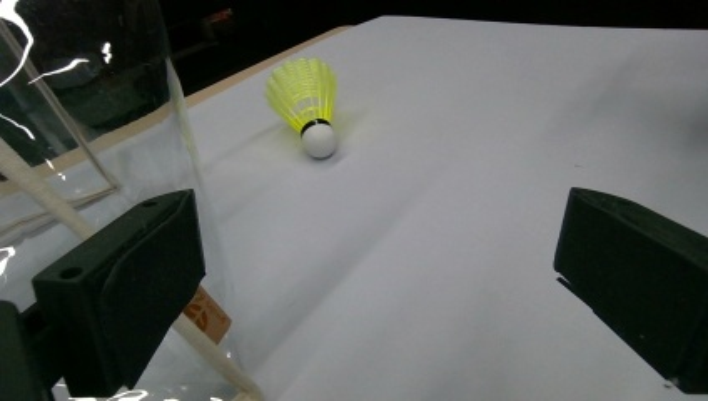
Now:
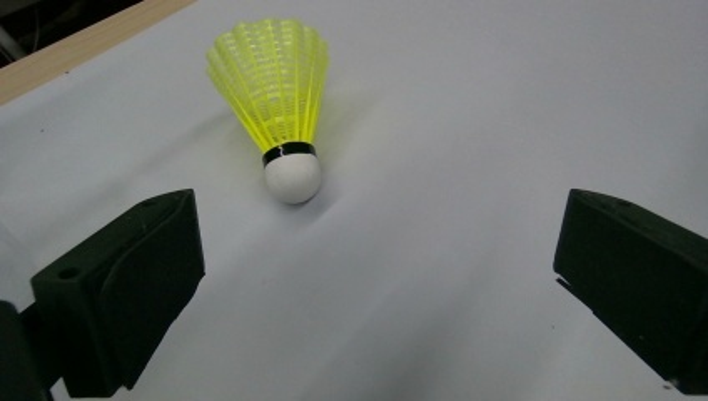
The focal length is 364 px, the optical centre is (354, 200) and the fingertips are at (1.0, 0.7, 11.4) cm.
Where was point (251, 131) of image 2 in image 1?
[293, 119]
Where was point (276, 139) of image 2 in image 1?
[308, 119]
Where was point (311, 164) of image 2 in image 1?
[330, 131]
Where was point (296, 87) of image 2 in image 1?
[319, 92]
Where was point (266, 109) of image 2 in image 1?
[302, 104]
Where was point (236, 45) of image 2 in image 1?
[284, 73]
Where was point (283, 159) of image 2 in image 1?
[312, 127]
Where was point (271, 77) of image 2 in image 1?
[304, 86]
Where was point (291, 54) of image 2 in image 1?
[315, 75]
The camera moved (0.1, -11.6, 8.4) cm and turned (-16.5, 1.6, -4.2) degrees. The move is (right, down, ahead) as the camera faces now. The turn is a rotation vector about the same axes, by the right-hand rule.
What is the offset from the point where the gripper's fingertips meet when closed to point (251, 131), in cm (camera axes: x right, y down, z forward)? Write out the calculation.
Match in image 1: (293, 119)
Lens distortion: small
Corrected for the turn = (293, 119) rotated by (16.5, -1.6, 4.2) degrees = (286, -8)
Disparity in y = -8 - 131 = -139 px
Pixels from centre = -8 - 200 = -208 px
Depth = (focal length * move down - pixels from centre * move ahead) / disparity = (364 * (-11.6) - (-208) * 8.4) / (-139) = (-4222.4 - (-1747.2)) / (-139) = -2475.2 / (-139) = 17.8 cm
Right of the camera = (x - centre x) * depth / focal length = (251 - 354) * 17.8 / 364 = -5.0 cm
Down from the camera = (y - centre y) * depth / focal length = (131 - 200) * 17.8 / 364 = -3.4 cm
From the fingertips = (right, down, depth) - fingertips = (-5.0, -3.4, 17.8) - (1.0, 0.7, 11.4) = (-6.0, -4.1, 6.4) cm
Would closing now pinch that exact spot? no
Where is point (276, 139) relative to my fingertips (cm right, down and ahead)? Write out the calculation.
Match in image 1: (308, 119)
Lens distortion: small
Corrected for the turn = (308, 119) rotated by (16.5, -1.6, 4.2) degrees = (302, -7)
Disparity in y = -7 - 139 = -146 px
Pixels from centre = -7 - 200 = -207 px
Depth = (focal length * move down - pixels from centre * move ahead) / disparity = (364 * (-11.6) - (-207) * 8.4) / (-146) = (-4222.4 - (-1738.8)) / (-146) = -2483.6 / (-146) = 17.0 cm
Right of the camera = (x - centre x) * depth / focal length = (276 - 354) * 17.0 / 364 = -3.6 cm
Down from the camera = (y - centre y) * depth / focal length = (139 - 200) * 17.0 / 364 = -2.8 cm
From the fingertips = (right, down, depth) - fingertips = (-3.6, -2.8, 17.0) - (1.0, 0.7, 11.4) = (-4.6, -3.5, 5.6) cm
Would closing now pinch that exact spot? no
